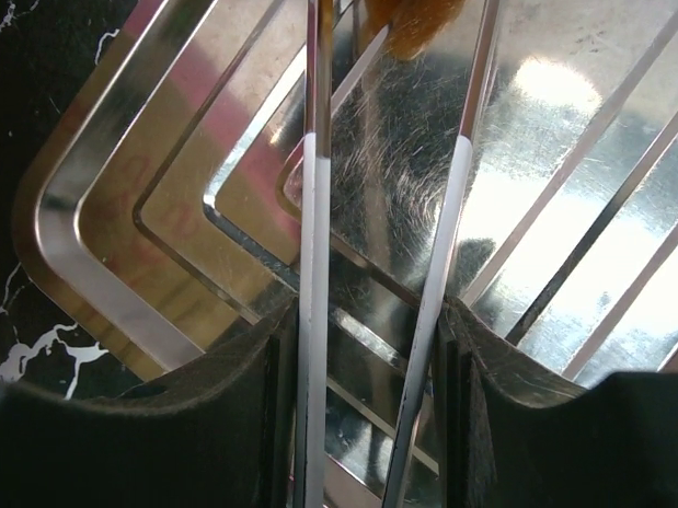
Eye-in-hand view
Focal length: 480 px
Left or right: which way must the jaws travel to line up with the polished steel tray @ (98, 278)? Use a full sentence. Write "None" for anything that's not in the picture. The side of the gripper that the polished steel tray @ (98, 278) is on is the left.
